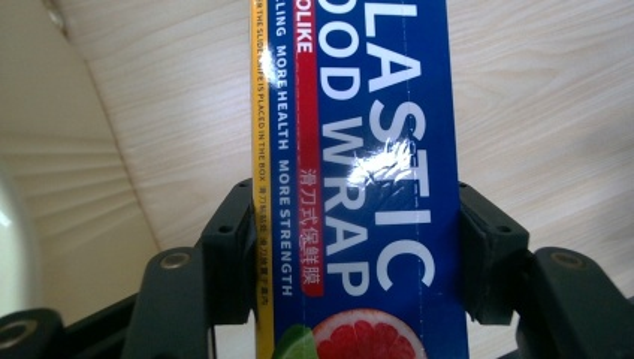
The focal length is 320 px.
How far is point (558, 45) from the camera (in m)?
0.283
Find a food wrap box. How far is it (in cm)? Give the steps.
Position in the image: (358, 205)
Edge pixels: (254, 181), (456, 175)
Span in the image = √((456 − 254)² + (181 − 175)²) = 202 px
Physical span ≈ 5.5 cm
Distance from the camera = focal length × physical span ÷ span in the image = 320 × 5.5 ÷ 202 = 8.7 cm
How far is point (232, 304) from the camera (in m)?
0.077
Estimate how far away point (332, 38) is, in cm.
9.0
